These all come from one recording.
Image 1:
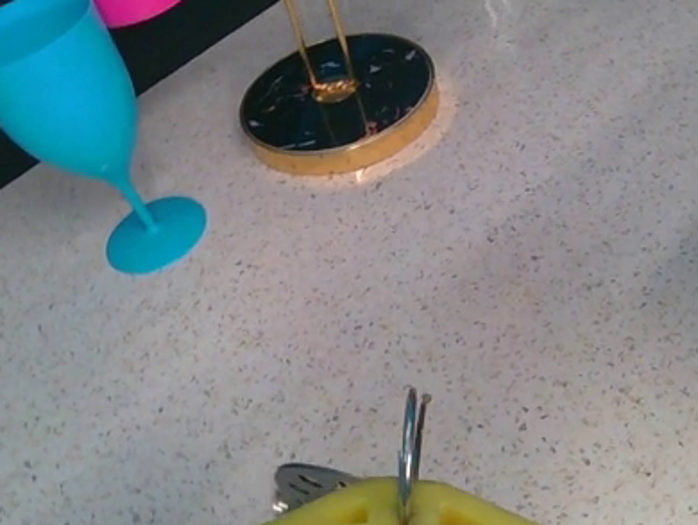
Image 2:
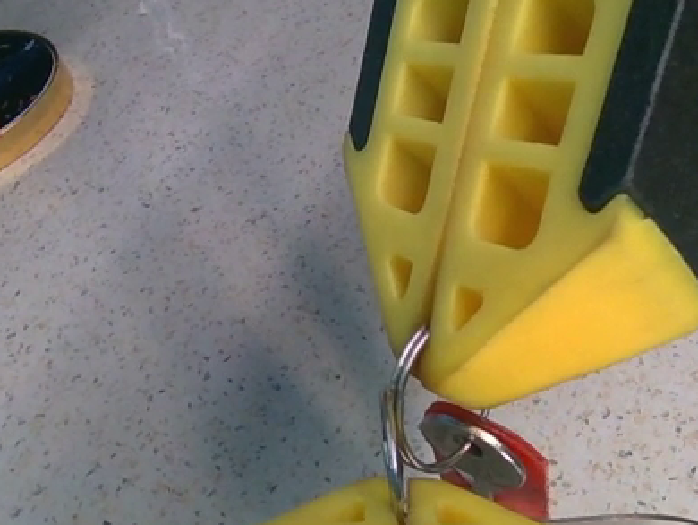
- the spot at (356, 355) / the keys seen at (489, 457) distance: 8 inches
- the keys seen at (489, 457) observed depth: 4 inches
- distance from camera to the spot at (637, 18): 3 inches
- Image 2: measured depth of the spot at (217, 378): 12 inches
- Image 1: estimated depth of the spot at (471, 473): 13 inches
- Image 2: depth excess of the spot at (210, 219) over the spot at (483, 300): 12 inches
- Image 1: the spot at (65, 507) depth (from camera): 15 inches
